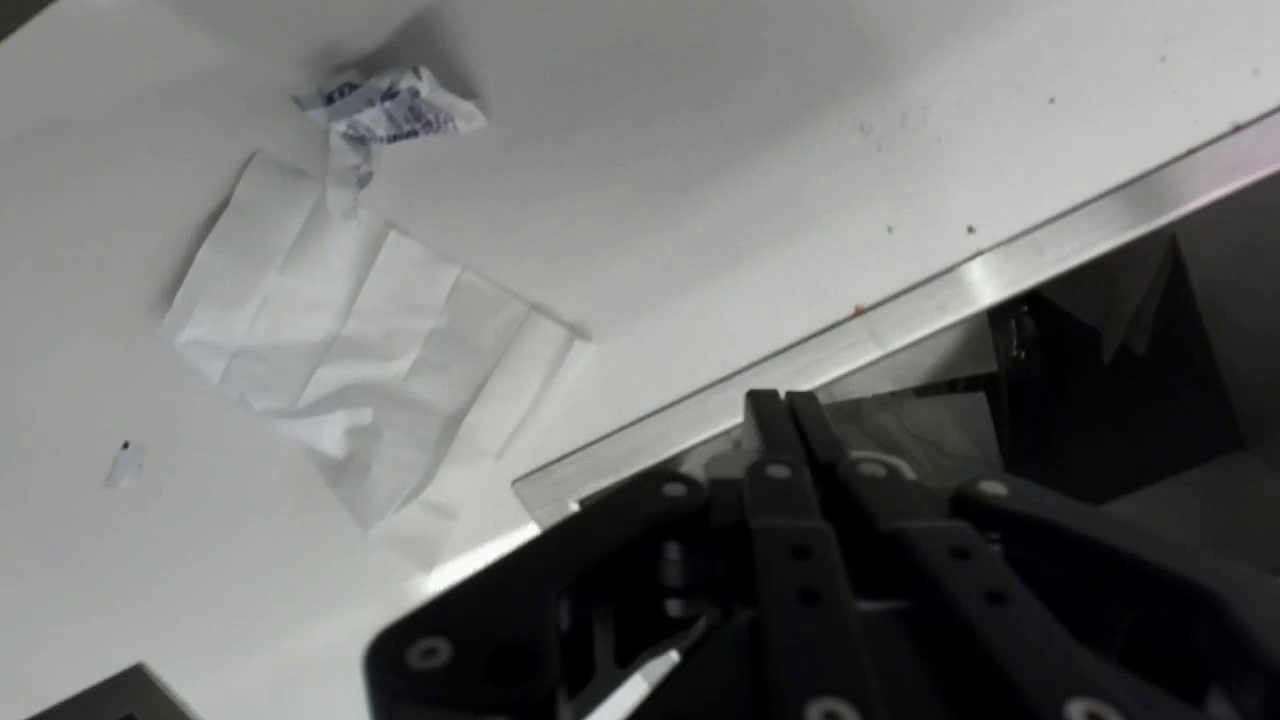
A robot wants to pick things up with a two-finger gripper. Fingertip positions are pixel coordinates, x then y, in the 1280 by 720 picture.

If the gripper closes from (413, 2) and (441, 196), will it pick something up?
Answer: Yes

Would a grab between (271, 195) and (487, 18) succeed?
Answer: Yes

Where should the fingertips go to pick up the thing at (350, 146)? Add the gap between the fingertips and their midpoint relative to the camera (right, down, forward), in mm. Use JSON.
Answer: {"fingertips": [[284, 199], [481, 38]], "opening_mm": 80, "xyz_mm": [-80, -72, 220]}

